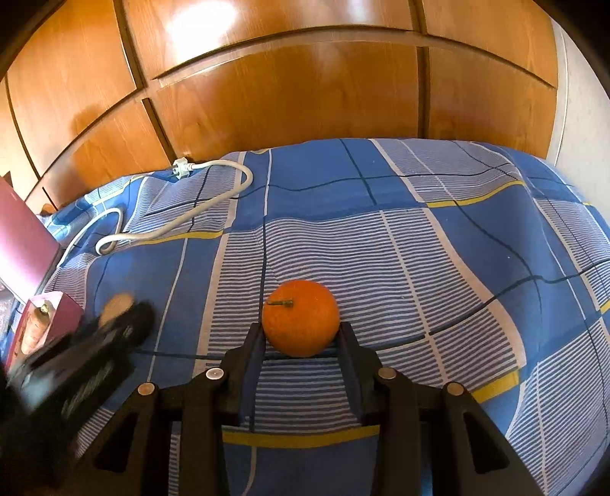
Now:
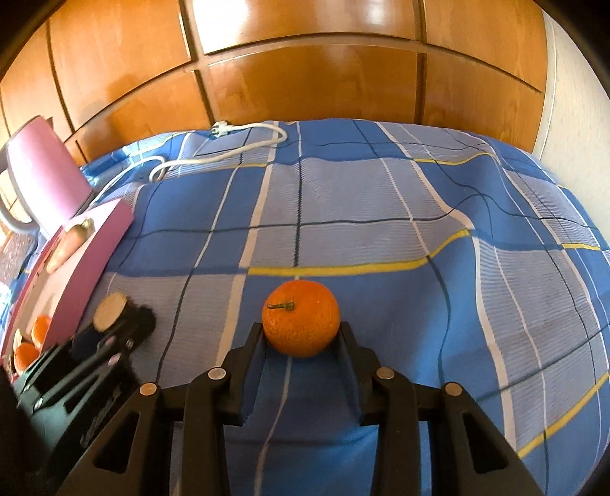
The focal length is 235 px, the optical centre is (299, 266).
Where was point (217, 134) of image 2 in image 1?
[178, 175]
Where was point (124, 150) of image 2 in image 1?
[86, 198]
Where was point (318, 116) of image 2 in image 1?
[298, 139]
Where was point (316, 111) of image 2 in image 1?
[294, 133]
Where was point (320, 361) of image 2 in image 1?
moved
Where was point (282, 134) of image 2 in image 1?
[247, 175]
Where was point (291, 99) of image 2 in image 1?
[261, 120]
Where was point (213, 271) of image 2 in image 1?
hidden
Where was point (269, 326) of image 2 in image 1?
moved
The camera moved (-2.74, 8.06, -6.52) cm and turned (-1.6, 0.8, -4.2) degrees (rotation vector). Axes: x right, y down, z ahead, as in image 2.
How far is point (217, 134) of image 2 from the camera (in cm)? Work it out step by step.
In image 1: (178, 175)
Lens distortion: too large to triangulate
Depth by eye: about 36.3 cm
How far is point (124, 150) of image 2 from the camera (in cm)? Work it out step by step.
In image 1: (86, 198)
Lens distortion: too large to triangulate
Depth by eye: about 35.0 cm
